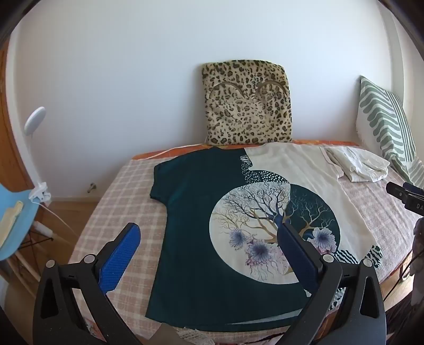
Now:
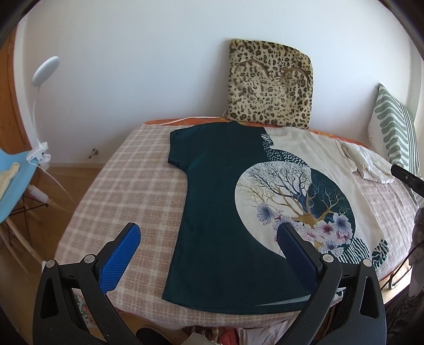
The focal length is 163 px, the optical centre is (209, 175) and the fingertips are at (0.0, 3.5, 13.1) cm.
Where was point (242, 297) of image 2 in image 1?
[214, 316]
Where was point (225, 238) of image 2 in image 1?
[199, 265]
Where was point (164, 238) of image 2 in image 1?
[147, 267]
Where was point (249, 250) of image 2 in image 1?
[220, 275]
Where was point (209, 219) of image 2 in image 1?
[185, 248]
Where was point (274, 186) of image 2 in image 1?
[249, 210]
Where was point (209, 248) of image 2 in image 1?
[184, 274]
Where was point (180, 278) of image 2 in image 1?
[161, 299]
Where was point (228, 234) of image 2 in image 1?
[201, 261]
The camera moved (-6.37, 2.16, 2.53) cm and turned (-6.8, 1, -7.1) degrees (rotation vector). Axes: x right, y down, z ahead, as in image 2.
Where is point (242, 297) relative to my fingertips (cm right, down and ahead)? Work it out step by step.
In image 1: (214, 316)
Lens distortion: too large to triangulate
Depth ~ 16.6 cm
Right of the camera ~ 4.3 cm
Down from the camera ~ 15.9 cm
Offset = (right, down, depth) - fingertips = (4.3, 15.9, 16.6) - (0.0, 3.5, 13.1) = (4.3, 12.4, 3.5) cm
If I closed now, would that point be between the fingertips? no
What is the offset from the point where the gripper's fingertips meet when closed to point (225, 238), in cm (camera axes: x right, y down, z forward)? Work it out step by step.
In image 1: (199, 265)
Lens distortion: too large to triangulate
Depth ~ 23.9 cm
Right of the camera ~ 2.6 cm
Down from the camera ~ 9.7 cm
Offset = (right, down, depth) - fingertips = (2.6, 9.7, 23.9) - (0.0, 3.5, 13.1) = (2.6, 6.2, 10.8) cm
If I closed now, would that point be between the fingertips? no
